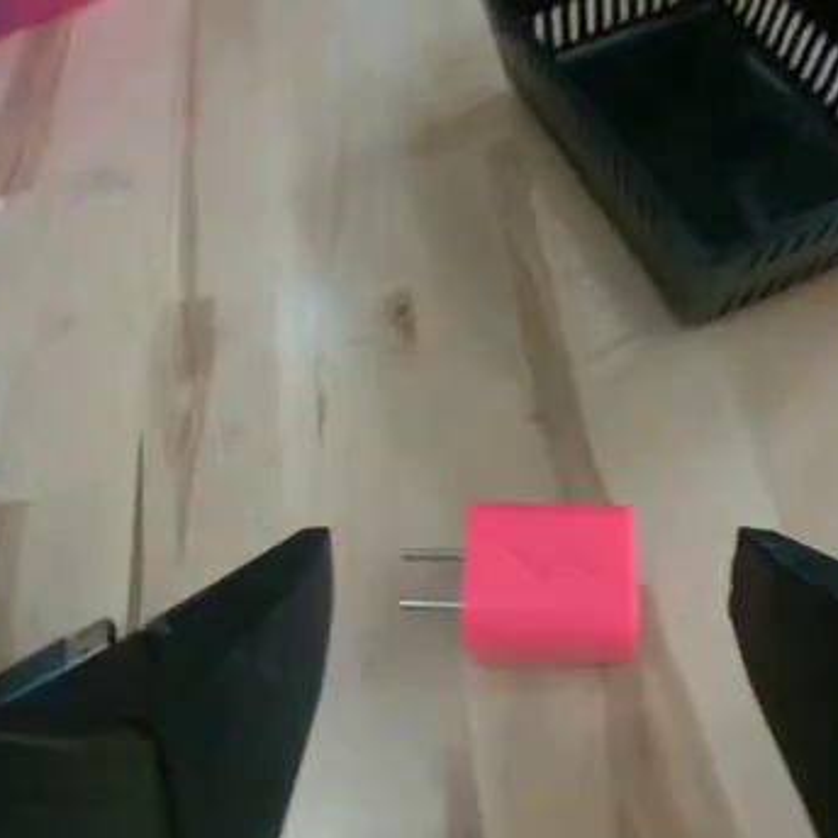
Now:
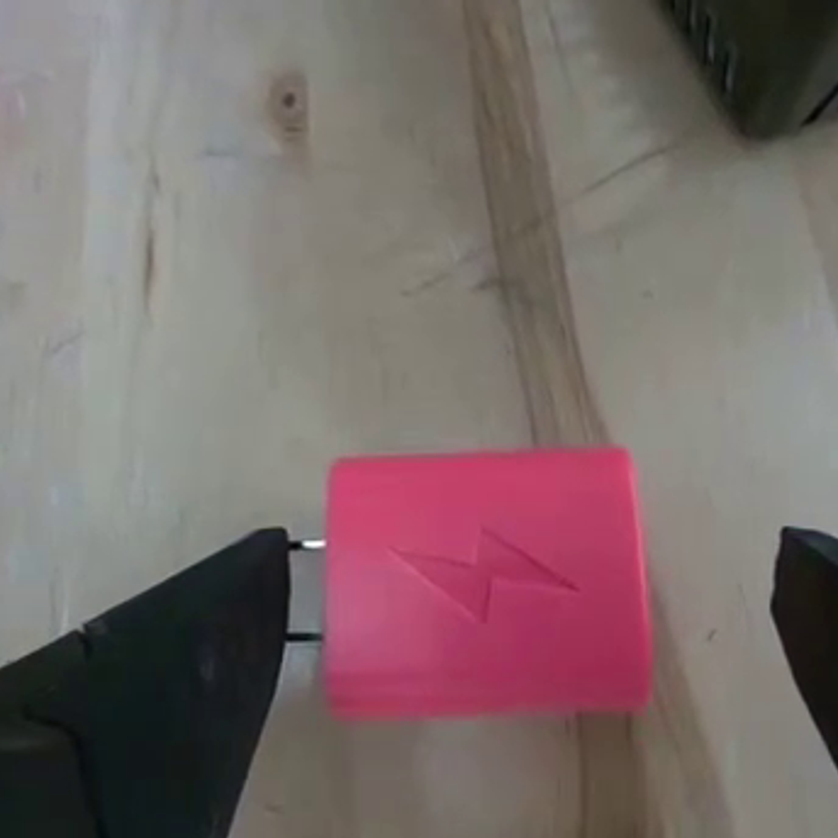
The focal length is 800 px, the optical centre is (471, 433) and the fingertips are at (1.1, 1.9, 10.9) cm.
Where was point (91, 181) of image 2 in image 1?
[282, 363]
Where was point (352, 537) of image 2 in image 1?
[480, 541]
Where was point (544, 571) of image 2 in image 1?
[580, 565]
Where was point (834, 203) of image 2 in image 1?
[741, 361]
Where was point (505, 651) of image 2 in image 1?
[561, 604]
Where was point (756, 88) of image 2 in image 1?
[687, 298]
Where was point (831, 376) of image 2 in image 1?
[747, 467]
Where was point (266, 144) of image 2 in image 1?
[391, 336]
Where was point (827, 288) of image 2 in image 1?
[742, 413]
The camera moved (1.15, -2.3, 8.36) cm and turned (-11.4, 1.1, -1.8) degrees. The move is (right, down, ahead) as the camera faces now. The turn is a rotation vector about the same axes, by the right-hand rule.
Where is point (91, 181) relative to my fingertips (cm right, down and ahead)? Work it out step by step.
Same point in image 1: (282, 363)
Lens distortion: small
Corrected for the turn = (282, 363) rotated by (11.4, -1.1, 1.8) degrees = (263, 190)
Parallax in x = 263 − 91 = 172 px
Pixels from centre = 263 − 471 = -208 px
Depth = (focal length × move right − pixels from centre × move ahead) ÷ parallax = (800 × 1.15 − (-208) × 8.36) ÷ 172 = (920 − (-1738.88)) ÷ 172 = 2658.88 ÷ 172 = 15.5 cm
Right of the camera = (x − centre x) × depth ÷ focal length = (91 − 471) × 15.5 ÷ 800 = -7.4 cm
Down from the camera = (y − centre y) × depth ÷ focal length = (181 − 433) × 15.5 ÷ 800 = -4.9 cm
Offset = (right, down, depth) − fingertips = (-7.4, -4.9, 15.5) − (1.1, 1.9, 10.9) = (-8.5, -6.8, 4.6) cm
If I closed now, would that point be between the fingertips? no
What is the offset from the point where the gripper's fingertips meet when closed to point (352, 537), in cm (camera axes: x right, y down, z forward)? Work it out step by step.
Same point in image 1: (480, 541)
Lens distortion: small
Corrected for the turn = (480, 541) rotated by (11.4, -1.1, 1.8) degrees = (464, 381)
Parallax in y = 381 − 537 = -156 px
Pixels from centre = 381 − 433 = -52 px
Depth = (focal length × move down − pixels from centre × move ahead) ÷ parallax = (800 × (-2.3) − (-52) × 8.36) ÷ (-156) = (-1840 − (-434.72)) ÷ (-156) = -1405.28 ÷ (-156) = 9.0 cm
Right of the camera = (x − centre x) × depth ÷ focal length = (352 − 471) × 9.0 ÷ 800 = -1.3 cm
Down from the camera = (y − centre y) × depth ÷ focal length = (537 − 433) × 9.0 ÷ 800 = 1.2 cm
Offset = (right, down, depth) − fingertips = (-1.3, 1.2, 9.0) − (1.1, 1.9, 10.9) = (-2.4, -0.7, -1.9) cm
If I closed now, would that point be between the fingertips? maybe
